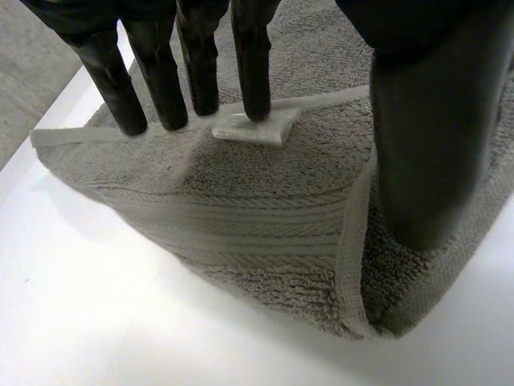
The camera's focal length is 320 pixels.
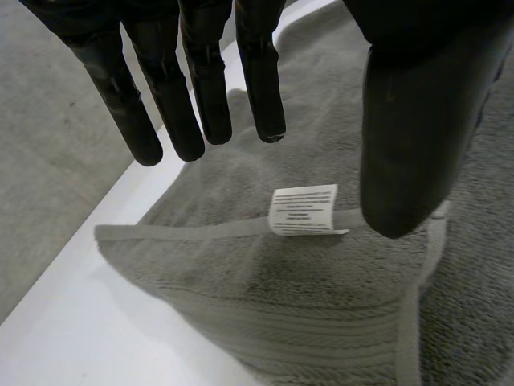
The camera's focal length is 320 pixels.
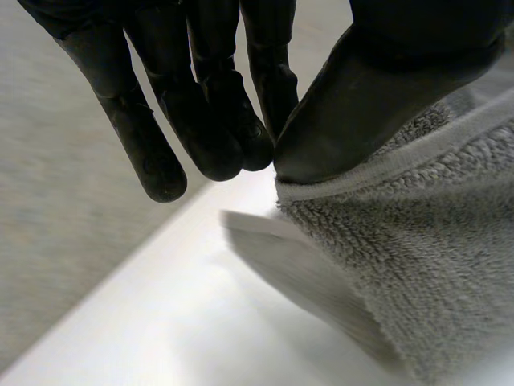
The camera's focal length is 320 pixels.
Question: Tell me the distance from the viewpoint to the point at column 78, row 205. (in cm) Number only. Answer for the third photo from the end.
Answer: 30

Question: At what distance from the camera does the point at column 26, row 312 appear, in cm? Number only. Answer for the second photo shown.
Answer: 50

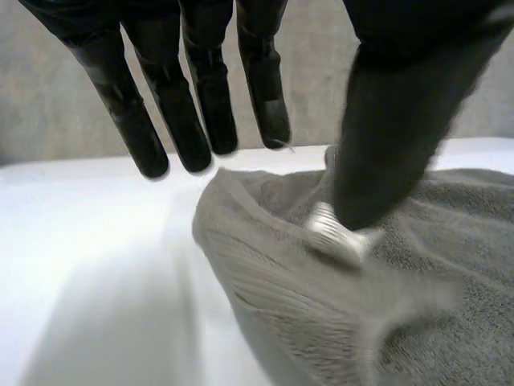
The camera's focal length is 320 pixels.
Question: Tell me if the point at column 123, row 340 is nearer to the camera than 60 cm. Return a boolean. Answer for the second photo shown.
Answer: true

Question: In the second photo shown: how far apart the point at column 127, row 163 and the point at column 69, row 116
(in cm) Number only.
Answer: 15

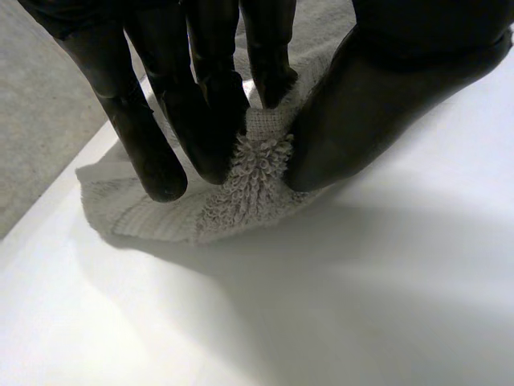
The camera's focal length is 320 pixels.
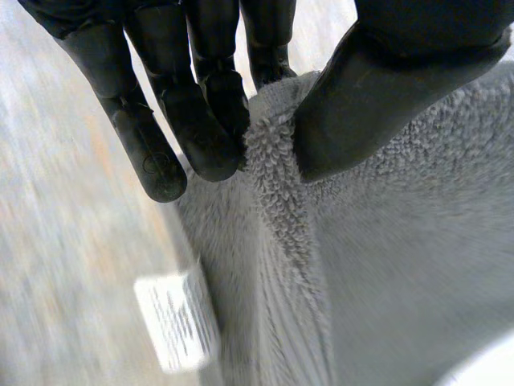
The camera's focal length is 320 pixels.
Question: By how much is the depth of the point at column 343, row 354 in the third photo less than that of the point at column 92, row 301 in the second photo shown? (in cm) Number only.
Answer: 16

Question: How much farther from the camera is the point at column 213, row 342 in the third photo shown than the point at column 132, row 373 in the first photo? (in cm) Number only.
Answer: 12

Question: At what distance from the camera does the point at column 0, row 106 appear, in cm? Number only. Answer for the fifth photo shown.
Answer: 50

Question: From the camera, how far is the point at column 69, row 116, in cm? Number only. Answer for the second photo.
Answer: 64

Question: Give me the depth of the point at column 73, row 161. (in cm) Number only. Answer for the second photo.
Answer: 64

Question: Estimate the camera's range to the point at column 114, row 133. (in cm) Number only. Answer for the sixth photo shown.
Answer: 53

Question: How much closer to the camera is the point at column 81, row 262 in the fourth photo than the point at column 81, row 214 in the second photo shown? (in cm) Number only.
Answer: 36

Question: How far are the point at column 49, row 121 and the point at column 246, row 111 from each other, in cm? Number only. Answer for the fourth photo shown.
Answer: 38

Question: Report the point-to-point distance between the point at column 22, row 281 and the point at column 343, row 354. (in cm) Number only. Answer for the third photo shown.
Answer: 52

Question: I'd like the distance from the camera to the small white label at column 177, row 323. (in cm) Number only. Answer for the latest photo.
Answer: 49

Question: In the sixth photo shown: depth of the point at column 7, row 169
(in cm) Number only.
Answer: 49

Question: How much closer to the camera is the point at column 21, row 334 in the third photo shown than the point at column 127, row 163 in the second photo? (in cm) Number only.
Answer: 23

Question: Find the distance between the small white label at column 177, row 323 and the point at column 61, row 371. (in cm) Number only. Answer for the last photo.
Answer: 17

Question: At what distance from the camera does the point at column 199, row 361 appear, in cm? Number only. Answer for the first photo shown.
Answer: 15

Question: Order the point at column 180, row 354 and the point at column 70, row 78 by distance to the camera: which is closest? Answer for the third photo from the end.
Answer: point at column 180, row 354

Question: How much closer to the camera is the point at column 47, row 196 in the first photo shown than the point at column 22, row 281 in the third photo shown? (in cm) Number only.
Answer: 14

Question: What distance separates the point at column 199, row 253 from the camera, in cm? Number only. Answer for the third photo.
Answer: 44

